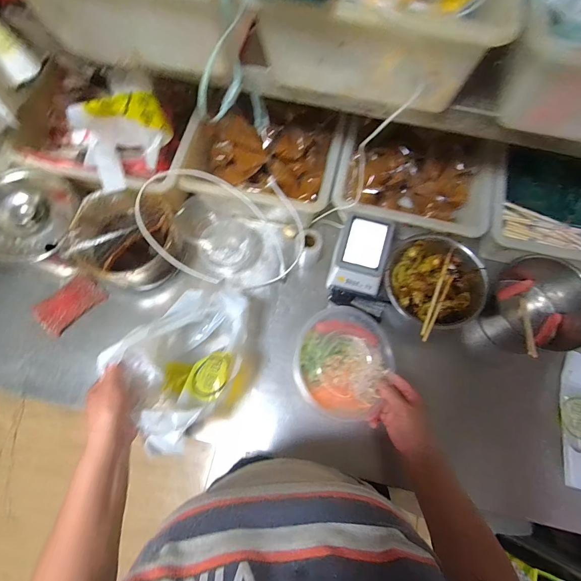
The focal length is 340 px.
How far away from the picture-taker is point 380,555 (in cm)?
26.5

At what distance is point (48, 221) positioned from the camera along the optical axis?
63.9 cm

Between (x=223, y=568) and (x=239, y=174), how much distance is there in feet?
1.95

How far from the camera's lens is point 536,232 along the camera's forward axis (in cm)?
67.5

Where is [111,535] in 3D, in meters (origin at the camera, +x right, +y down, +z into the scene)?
(-0.214, 0.294, 0.395)

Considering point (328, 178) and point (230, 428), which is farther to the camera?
point (230, 428)

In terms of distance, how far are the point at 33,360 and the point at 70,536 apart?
0.37 metres

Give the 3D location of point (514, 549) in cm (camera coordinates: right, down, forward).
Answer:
(60.6, 70.1, 84.5)

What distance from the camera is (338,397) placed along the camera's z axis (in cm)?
47.3

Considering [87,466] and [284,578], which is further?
[87,466]

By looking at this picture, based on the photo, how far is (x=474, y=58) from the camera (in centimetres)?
35.5

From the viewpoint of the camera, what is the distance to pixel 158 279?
0.66 metres

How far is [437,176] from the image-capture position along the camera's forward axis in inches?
25.79

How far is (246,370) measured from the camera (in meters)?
0.64

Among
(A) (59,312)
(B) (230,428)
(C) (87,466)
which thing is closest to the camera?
(C) (87,466)

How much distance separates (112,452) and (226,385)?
163 mm

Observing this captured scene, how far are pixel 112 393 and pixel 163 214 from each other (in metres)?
0.33

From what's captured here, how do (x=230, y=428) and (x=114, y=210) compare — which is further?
(x=230, y=428)

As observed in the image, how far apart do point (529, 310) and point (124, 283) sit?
77.5cm

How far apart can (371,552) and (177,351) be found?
0.47 metres

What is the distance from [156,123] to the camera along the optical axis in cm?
58.6

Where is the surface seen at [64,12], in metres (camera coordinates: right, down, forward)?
(-0.260, -0.318, 0.425)

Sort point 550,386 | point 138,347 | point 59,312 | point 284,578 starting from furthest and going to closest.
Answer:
1. point 59,312
2. point 550,386
3. point 138,347
4. point 284,578
